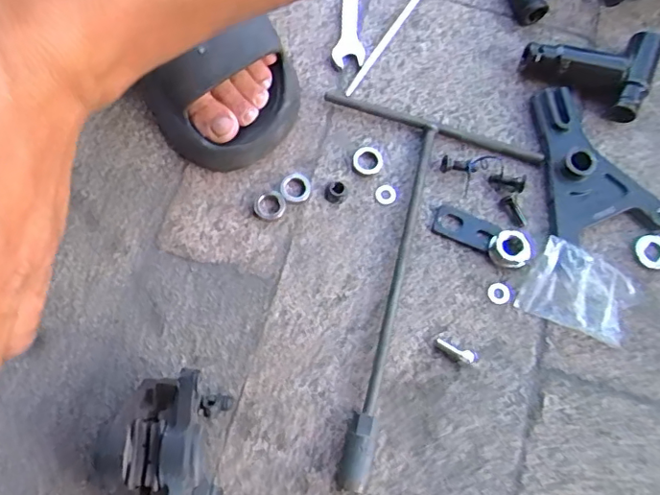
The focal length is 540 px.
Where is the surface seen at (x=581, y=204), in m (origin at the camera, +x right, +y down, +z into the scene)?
(0.190, -0.032, 0.424)

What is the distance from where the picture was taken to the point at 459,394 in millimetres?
395

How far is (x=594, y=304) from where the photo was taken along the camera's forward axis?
409mm

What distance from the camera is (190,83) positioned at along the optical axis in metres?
0.389

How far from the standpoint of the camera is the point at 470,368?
400 mm

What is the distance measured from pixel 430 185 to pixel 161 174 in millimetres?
213

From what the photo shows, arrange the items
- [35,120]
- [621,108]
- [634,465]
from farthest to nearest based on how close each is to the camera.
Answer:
[621,108], [634,465], [35,120]

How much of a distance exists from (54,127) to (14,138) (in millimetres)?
15

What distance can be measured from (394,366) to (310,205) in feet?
0.450

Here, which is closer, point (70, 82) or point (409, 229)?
point (70, 82)

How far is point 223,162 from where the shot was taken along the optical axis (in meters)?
0.410

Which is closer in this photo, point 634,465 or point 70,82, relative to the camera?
point 70,82

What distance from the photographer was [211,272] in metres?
0.403

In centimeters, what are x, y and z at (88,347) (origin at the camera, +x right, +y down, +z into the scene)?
(-17.4, 7.2, 38.0)

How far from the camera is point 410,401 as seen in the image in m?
0.391

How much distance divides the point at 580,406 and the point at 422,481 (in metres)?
0.127

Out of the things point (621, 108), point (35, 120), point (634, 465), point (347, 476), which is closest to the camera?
point (35, 120)

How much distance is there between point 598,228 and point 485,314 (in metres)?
0.112

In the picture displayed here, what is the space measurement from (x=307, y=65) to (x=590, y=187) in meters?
0.245

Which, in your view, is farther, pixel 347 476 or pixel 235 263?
pixel 235 263

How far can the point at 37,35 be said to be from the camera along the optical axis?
151mm

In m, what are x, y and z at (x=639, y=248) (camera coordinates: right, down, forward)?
(0.238, 0.001, 0.436)

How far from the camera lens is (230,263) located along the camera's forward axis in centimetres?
40.6
